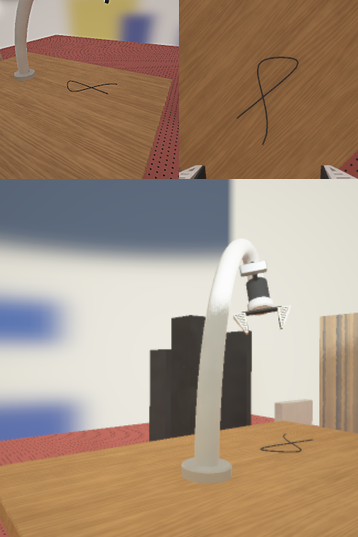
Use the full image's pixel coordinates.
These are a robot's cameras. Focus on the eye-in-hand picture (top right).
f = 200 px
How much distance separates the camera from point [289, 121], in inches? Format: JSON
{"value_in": 16.6}

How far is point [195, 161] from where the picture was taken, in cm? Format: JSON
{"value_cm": 44.7}

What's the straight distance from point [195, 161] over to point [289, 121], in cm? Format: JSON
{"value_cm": 23.6}

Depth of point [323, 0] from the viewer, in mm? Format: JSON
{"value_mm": 445}

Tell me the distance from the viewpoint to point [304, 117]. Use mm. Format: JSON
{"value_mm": 417}

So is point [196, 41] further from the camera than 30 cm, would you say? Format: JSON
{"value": true}

